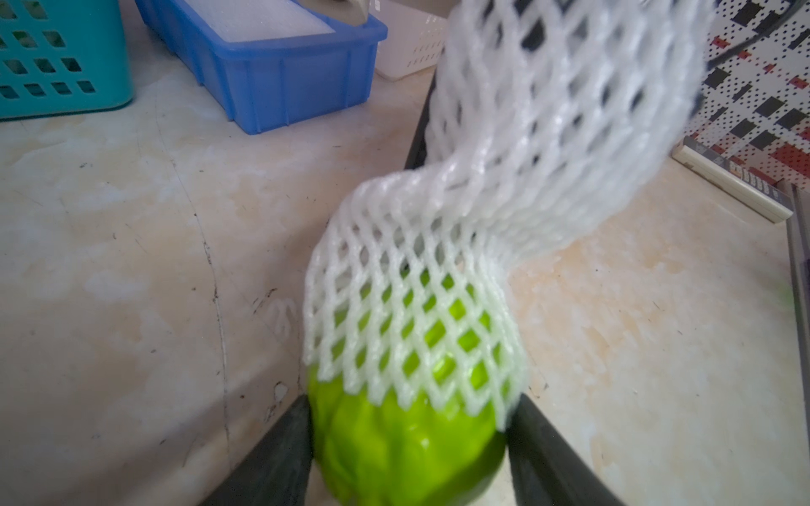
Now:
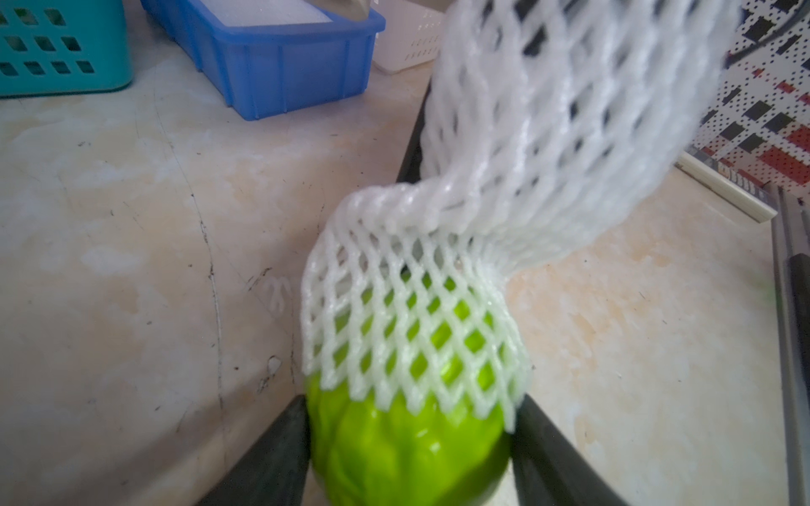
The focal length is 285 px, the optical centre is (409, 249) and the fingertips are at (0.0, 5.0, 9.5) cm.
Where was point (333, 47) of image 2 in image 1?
[335, 57]
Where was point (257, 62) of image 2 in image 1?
[259, 75]
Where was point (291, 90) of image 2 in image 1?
[293, 102]
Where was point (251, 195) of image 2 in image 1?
[255, 213]
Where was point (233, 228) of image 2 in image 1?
[237, 248]
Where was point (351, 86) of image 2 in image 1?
[353, 95]
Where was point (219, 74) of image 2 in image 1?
[220, 88]
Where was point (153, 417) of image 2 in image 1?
[158, 451]
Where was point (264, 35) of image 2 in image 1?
[265, 50]
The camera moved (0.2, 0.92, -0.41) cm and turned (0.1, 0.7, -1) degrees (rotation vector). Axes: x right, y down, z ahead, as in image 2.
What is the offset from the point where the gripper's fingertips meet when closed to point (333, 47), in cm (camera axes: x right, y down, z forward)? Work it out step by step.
Match in image 1: (335, 57)
Lens distortion: small
With the camera's turn undone = (335, 57) rotated by (-0.1, -0.7, 1) degrees = (335, 56)
Disparity in y = 56 - 47 = 9 px, too small to triangulate
Estimated depth ≈ 21.6 cm
Right of the camera ≈ -5.8 cm
Down from the camera ≈ -14.4 cm
Offset = (right, down, depth) - fingertips = (-5.8, -14.4, 21.6) - (0.0, 5.0, 9.5) = (-5.8, -19.4, 12.1) cm
Between the fingers? no
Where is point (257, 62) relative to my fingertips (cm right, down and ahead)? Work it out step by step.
Match in image 1: (259, 75)
Lens distortion: small
With the camera's turn undone = (259, 75) rotated by (-0.1, -0.7, 1) degrees = (258, 72)
Disparity in y = 72 - 62 = 10 px
Pixels from centre = 72 - 249 = -177 px
Depth = (focal length · move down - pixels from centre · move ahead) / disparity = (285 · 0.92 - (-177) · (-0.41)) / 10 = (262.2 - 72.57) / 10 = 189.63 / 10 = 19.0 cm
Right of the camera ≈ -10.2 cm
Down from the camera ≈ -11.8 cm
Offset = (right, down, depth) - fingertips = (-10.2, -11.8, 19.0) - (0.0, 5.0, 9.5) = (-10.2, -16.8, 9.5) cm
Between the fingers? no
